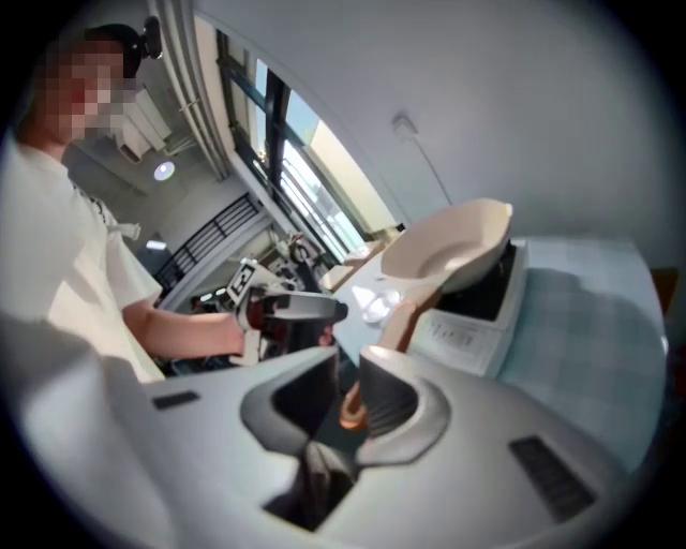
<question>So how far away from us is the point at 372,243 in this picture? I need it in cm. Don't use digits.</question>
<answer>One hundred fifty-three centimetres.</answer>
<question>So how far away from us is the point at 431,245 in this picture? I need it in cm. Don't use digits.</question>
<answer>Forty-three centimetres.</answer>
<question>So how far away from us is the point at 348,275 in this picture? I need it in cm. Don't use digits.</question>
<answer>One hundred thirty-two centimetres.</answer>
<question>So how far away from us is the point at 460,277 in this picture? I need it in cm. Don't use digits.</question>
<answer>Twenty-one centimetres.</answer>
